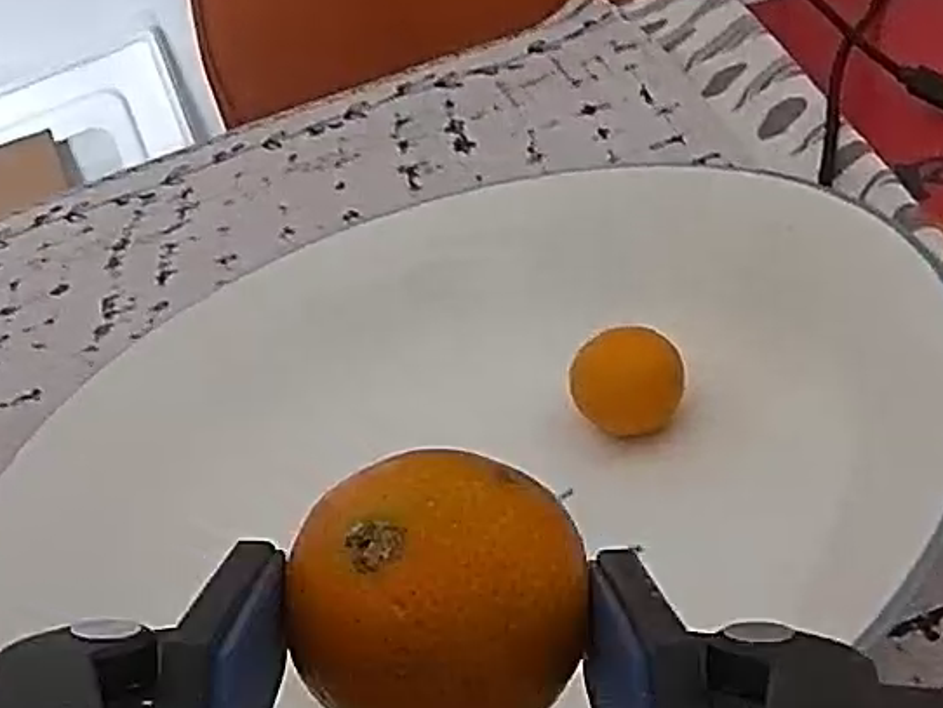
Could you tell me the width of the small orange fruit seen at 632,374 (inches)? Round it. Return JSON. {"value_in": 1}
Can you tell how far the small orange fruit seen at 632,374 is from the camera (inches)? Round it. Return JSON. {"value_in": 10}
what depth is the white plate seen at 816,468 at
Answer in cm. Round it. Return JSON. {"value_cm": 23}
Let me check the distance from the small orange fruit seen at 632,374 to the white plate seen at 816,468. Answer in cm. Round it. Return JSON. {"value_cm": 5}
